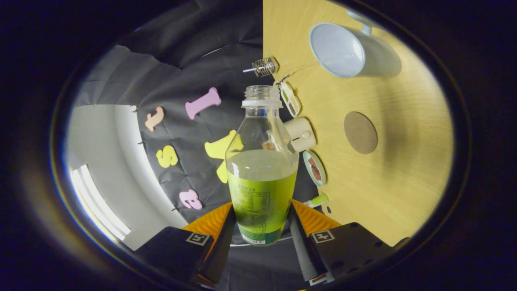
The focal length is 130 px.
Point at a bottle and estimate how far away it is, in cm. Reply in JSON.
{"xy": [263, 156], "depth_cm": 9.2}
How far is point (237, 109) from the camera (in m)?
0.801
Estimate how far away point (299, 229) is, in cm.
7.9
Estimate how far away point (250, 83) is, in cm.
75.4
